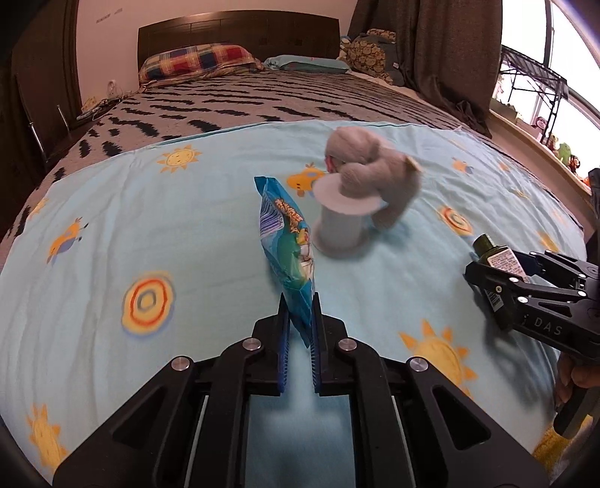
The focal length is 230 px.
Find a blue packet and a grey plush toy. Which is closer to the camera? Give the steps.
Blue packet: pixel (284, 228), depth ≈ 10.6 cm
Grey plush toy: pixel (367, 161), depth ≈ 15.6 cm
Comparison: 10.6 < 15.6
Closer: blue packet
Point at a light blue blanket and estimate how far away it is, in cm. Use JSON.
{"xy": [138, 263], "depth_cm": 14.6}
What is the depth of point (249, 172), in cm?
24.1
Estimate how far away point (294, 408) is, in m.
0.09
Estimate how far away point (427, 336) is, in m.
0.12
